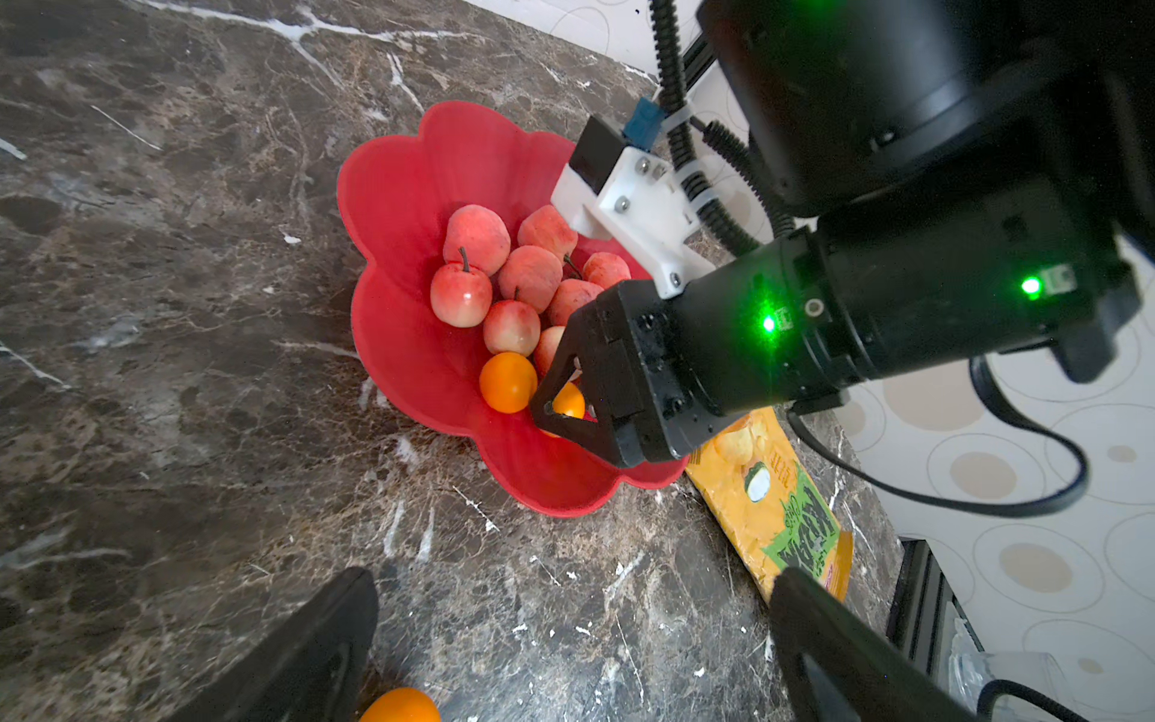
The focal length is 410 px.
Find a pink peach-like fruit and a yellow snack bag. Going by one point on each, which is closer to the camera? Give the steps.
Pink peach-like fruit: pixel (531, 275), depth ≈ 25.6 cm
Yellow snack bag: pixel (775, 506), depth ≈ 34.5 cm
Compare the depths: 25.6 < 34.5
Answer: pink peach-like fruit
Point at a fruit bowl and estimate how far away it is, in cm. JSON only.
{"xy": [400, 187], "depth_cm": 22.2}
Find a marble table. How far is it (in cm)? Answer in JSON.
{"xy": [157, 313], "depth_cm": 17.3}
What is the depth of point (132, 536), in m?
0.146
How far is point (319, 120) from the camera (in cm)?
25.2
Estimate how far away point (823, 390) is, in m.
0.138
